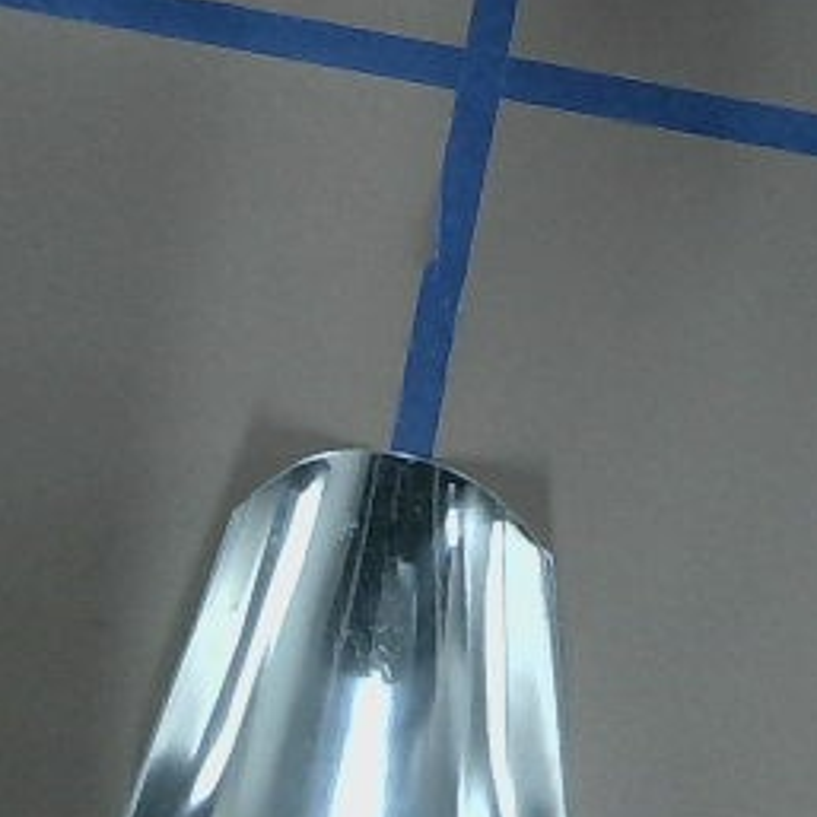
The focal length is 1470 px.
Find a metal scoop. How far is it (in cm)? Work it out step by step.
Location: (351, 793)
Edge pixels: (163, 716), (557, 716)
Size in pixels = 557 - 163 = 394 px
True size: about 8.5 cm
Distance = focal length * true size / size in pixels = 1470 * 8.5 / 394 = 31.7 cm
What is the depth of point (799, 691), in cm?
34.0
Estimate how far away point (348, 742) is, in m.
0.311
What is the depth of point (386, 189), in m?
0.337
